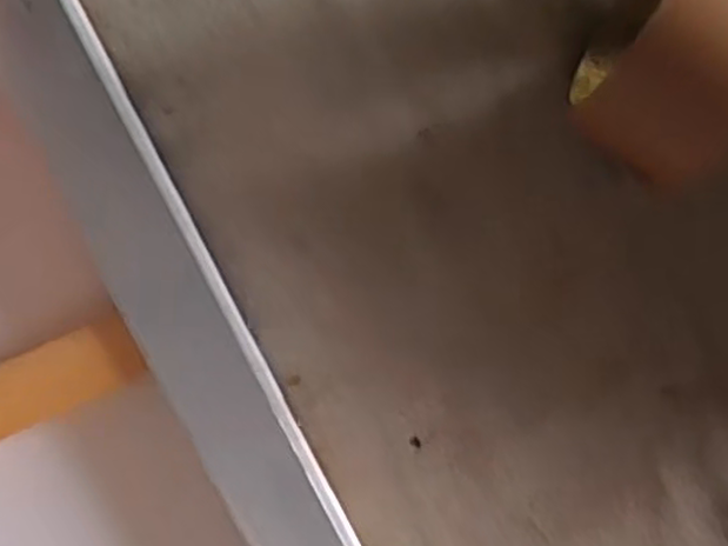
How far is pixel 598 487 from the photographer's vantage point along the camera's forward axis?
37.5cm

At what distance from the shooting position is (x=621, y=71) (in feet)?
0.97

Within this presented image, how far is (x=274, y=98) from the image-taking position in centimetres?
36.0

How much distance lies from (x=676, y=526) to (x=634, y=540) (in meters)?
0.02

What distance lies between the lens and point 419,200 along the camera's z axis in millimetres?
364

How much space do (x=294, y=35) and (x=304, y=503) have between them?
0.20m

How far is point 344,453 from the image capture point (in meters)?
0.37

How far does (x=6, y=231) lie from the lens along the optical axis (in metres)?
0.35

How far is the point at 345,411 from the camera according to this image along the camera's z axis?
366 millimetres

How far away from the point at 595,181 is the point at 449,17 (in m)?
0.10

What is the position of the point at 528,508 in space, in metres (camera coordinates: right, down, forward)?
(0.077, 0.110, 0.370)

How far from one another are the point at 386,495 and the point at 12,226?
19.5 cm

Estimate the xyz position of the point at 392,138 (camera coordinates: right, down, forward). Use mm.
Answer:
(13, -58, 363)

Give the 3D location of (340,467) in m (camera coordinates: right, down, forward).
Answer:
(-0.011, 0.088, 0.367)

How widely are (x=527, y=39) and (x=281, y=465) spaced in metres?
0.21

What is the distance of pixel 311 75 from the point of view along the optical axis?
0.36m

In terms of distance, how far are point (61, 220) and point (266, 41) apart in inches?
4.41

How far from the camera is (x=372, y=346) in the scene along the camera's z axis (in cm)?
36.5
